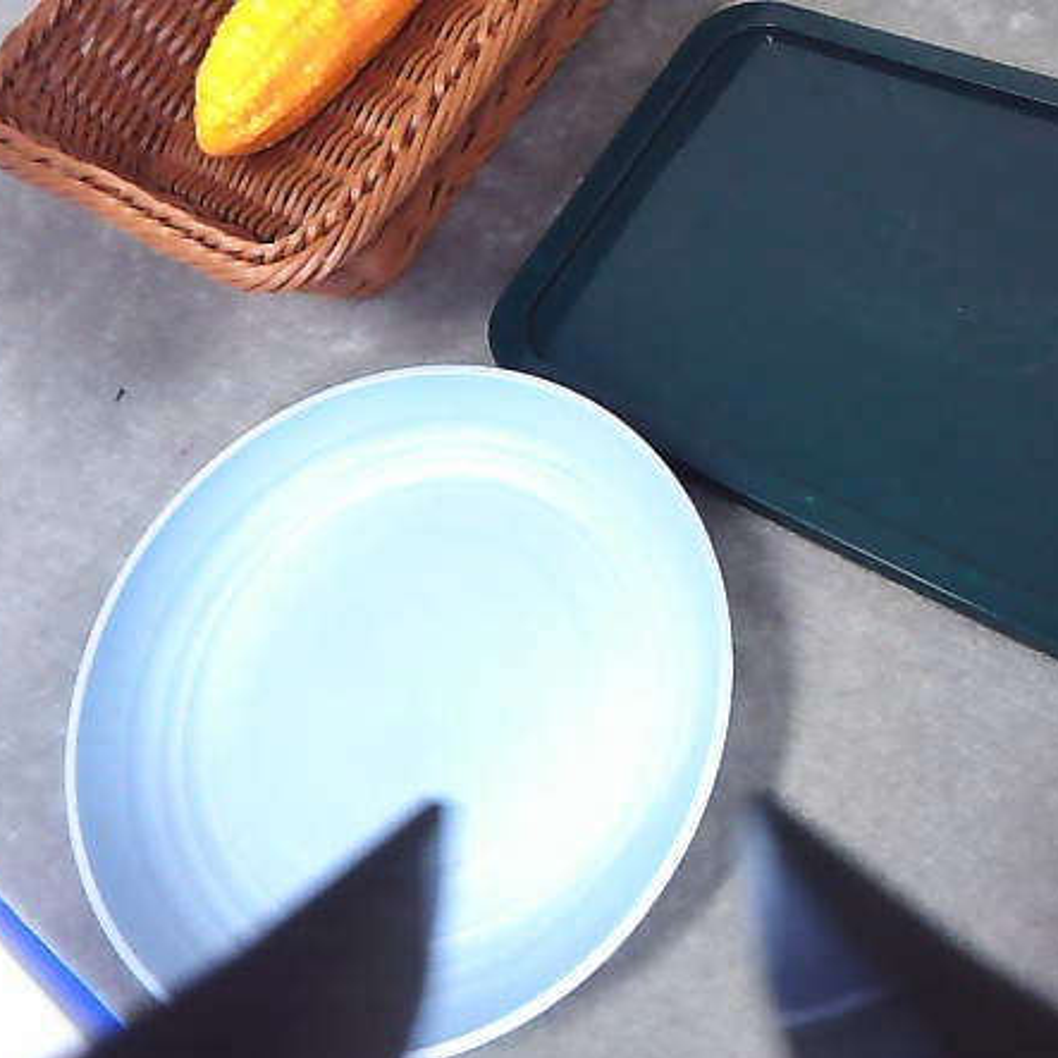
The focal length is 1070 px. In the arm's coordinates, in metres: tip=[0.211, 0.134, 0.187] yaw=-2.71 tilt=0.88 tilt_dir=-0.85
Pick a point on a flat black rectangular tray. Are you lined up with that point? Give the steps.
Flat black rectangular tray: pixel (958, 335)
Where the gripper would land if lowered straight down: (804, 978)
Offset right in the picture ≈ 0.059 m
Offset up in the picture ≈ 0.170 m
Picture right, in the arm's axes = (cos(yaw), sin(yaw)) = (cos(-2.71), sin(-2.71)) = (-0.908, -0.418)
Picture up, in the arm's axes = (-sin(yaw), cos(yaw)) = (0.418, -0.908)
Move = offset right * picture right + offset up * picture up = 0.059 * (-0.908, -0.418) + 0.170 * (0.418, -0.908) = (0.017, -0.179) m
New position = tip + move = (0.211, 0.134) + (0.017, -0.179) = (0.228, -0.045) m
Length of the move = sqrt(0.017^2 + (-0.179)^2) = 0.180 m
Lined up (within 0.02 m)? 0.180 >= 0.02, so no
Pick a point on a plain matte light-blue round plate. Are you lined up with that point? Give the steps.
Plain matte light-blue round plate: pixel (397, 693)
Where the gripper would land if lowered straight down: (804, 978)
Offset right in the picture ≈ -0.112 m
Offset up in the picture ≈ 0.080 m
Picture right, in the arm's axes = (cos(yaw), sin(yaw)) = (cos(-2.71), sin(-2.71)) = (-0.908, -0.418)
Picture up, in the arm's axes = (-sin(yaw), cos(yaw)) = (0.418, -0.908)
Move = offset right * picture right + offset up * picture up = -0.112 * (-0.908, -0.418) + 0.080 * (0.418, -0.908) = (0.135, -0.026) m
New position = tip + move = (0.211, 0.134) + (0.135, -0.026) = (0.346, 0.108) m
Length of the move = sqrt(0.135^2 + (-0.026)^2) = 0.137 m
Lined up (within 0.02 m)? 0.137 >= 0.02, so no
